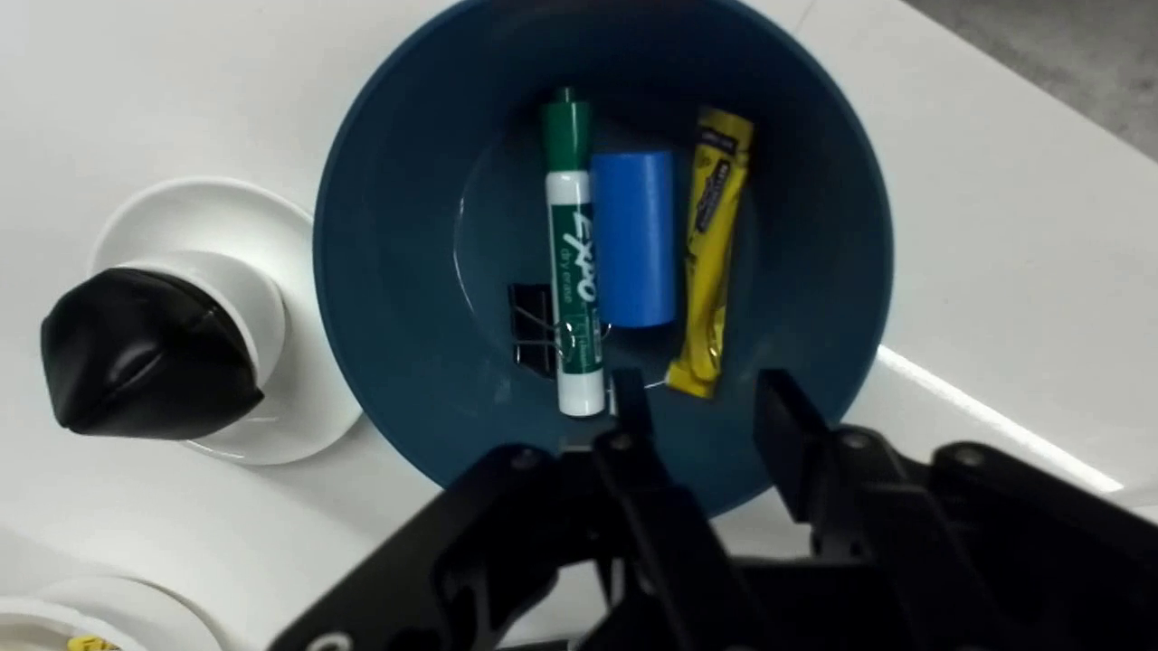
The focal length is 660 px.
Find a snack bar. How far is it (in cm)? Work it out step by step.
Position in the image: (716, 244)
Endpoints: (693, 395), (728, 112)
Size in the image = sqrt((728 - 693)^2 + (395 - 112)^2) = 285 px
Real size ≈ 10.8 cm
Depth = focal length * real size / size in the image = 660 * 10.8 / 285 = 25.0 cm
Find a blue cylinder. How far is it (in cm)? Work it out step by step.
Position in the image: (636, 240)
Endpoints: (632, 151), (639, 328)
Size in the image = sqrt((639 - 632)^2 + (328 - 151)^2) = 177 px
Real size ≈ 6.2 cm
Depth = focal length * real size / size in the image = 660 * 6.2 / 177 = 23.1 cm
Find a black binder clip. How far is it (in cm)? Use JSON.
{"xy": [533, 331], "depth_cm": 26.3}
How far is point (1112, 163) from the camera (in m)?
0.237
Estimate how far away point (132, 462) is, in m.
0.313
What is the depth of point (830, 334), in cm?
22.2
